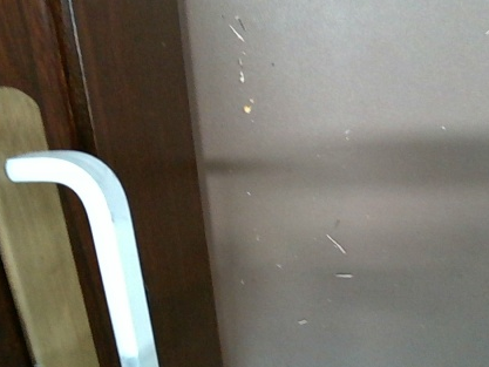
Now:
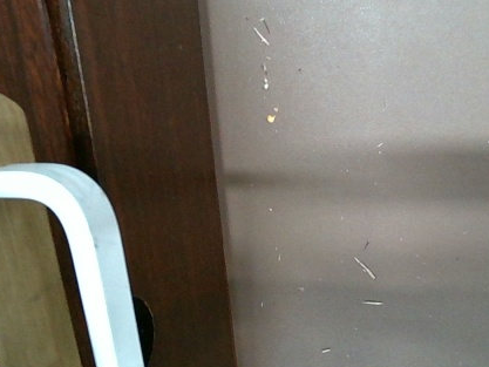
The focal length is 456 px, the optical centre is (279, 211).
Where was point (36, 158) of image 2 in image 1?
[49, 147]
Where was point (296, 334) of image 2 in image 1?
[274, 308]
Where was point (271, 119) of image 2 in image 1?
[247, 109]
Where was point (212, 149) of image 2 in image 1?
[193, 138]
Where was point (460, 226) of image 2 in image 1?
[419, 203]
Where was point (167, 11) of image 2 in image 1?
[151, 11]
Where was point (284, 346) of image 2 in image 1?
[264, 320]
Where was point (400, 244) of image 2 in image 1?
[367, 221]
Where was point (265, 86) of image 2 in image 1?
[241, 79]
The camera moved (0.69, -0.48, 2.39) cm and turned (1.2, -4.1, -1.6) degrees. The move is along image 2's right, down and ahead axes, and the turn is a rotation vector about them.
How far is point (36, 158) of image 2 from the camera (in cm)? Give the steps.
Match in image 1: (49, 147)
Lens distortion: small
Without the rotation = (49, 147) rotated by (-1.2, 4.1, 1.6) degrees = (91, 153)
Disparity in x = 91 - 36 = 55 px
Pixels from centre = 91 - 279 = -188 px
Depth = (focal length · move right - pixels from centre · move ahead) / disparity = (456 · 0.69 - (-188) · 2.39) / 55 = (314.64 - (-449.32)) / 55 = 763.96 / 55 = 13.9 cm
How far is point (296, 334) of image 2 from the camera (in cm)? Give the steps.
Match in image 1: (274, 308)
Lens distortion: small
Without the rotation = (274, 308) rotated by (-1.2, 4.1, 1.6) degrees = (304, 318)
Disparity in y = 318 - 334 = -16 px
Pixels from centre = 318 - 211 = 107 px
Depth = (focal length · move down - pixels from centre · move ahead) / disparity = (456 · (-0.48) - 107 · 2.39) / (-16) = (-218.88 - 255.73) / (-16) = -474.61 / (-16) = 29.7 cm
